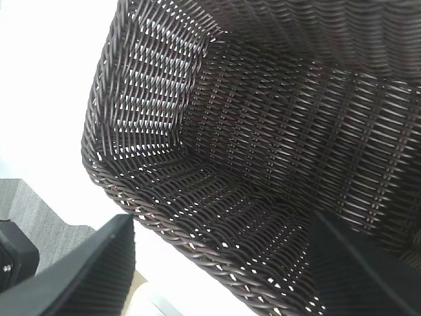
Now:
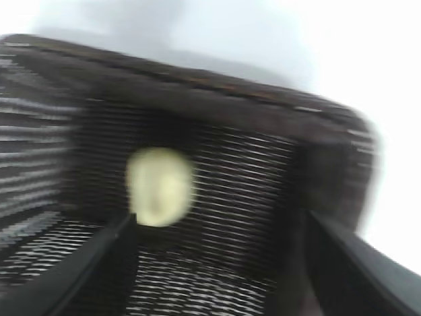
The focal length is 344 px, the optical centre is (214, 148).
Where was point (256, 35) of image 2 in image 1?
hidden
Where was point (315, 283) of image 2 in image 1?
on the gripper
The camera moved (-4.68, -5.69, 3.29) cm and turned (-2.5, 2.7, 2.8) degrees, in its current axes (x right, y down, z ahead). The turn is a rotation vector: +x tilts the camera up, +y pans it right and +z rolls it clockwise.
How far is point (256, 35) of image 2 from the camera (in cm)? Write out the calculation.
Match in image 1: hidden, so can't triangulate
Depth ~ 31.8 cm
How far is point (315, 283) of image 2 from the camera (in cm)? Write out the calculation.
Match in image 1: it moves with the camera, so can't triangulate
Depth ~ 11.2 cm
